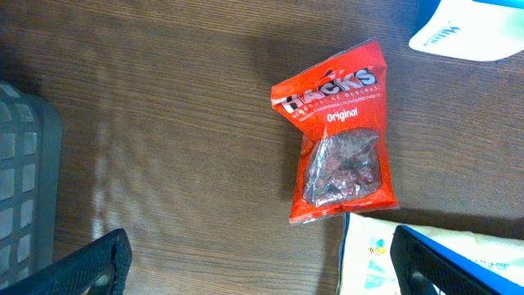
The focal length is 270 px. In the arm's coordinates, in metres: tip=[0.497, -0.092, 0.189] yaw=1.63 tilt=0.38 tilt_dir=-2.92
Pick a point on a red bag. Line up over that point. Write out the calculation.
Red bag: pixel (330, 99)
Spot straight below the gripper: (272, 164)
Gap right in the picture ≈ 0.049 m
Gap up in the picture ≈ 0.064 m
Picture right, in the arm's axes = (cos(yaw), sin(yaw)) = (cos(1.63), sin(1.63)) = (-0.059, 0.998)
Picture up, in the arm's axes = (-sin(yaw), cos(yaw)) = (-0.998, -0.059)
Move = gap right × picture right + gap up × picture up = 0.049 × (-0.059, 0.998) + 0.064 × (-0.998, -0.059) = (-0.067, 0.045) m
Target = tip + move = (0.497, -0.092) + (-0.067, 0.045) = (0.430, -0.047) m
Distance to move = √((-0.067)² + 0.045²) = 0.081 m
Already lined up (within 0.02 m)? 0.081 ≥ 0.02, so no
